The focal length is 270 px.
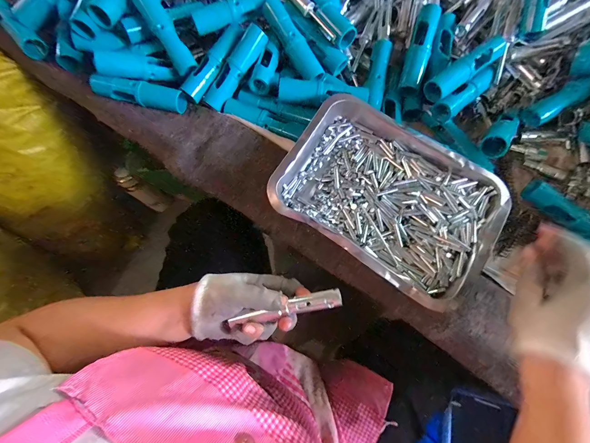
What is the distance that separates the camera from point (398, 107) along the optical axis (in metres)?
0.40

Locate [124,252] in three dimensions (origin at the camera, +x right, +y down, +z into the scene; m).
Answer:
(-0.563, 0.103, 0.898)

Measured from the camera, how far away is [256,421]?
0.802 ft

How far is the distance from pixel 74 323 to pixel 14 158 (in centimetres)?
47.3

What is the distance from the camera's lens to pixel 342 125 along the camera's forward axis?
13.95 inches

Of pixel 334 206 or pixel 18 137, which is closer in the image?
pixel 334 206

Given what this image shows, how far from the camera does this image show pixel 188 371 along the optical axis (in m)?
0.26

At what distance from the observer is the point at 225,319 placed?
0.29 metres

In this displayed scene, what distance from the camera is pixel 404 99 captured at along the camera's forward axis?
1.299 ft

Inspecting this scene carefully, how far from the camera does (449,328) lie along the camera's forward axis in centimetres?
32.1

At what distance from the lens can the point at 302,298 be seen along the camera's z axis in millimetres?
295

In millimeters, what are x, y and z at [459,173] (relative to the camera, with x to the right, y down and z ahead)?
(208, -61, 344)

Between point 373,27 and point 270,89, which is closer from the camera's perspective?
point 270,89

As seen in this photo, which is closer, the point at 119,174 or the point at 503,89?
the point at 503,89

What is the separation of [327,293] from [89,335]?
255 millimetres

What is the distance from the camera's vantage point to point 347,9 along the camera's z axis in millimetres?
424

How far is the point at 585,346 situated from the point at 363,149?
27.4 cm

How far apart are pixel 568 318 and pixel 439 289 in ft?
0.34

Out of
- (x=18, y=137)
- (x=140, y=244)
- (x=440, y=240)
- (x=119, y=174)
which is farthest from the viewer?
(x=140, y=244)

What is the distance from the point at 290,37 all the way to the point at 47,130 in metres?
0.52

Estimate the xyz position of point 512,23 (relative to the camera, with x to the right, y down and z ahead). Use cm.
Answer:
(30.4, -27.7, 38.0)

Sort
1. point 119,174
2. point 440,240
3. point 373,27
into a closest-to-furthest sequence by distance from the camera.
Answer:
point 440,240, point 373,27, point 119,174

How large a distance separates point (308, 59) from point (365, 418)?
53.1 centimetres
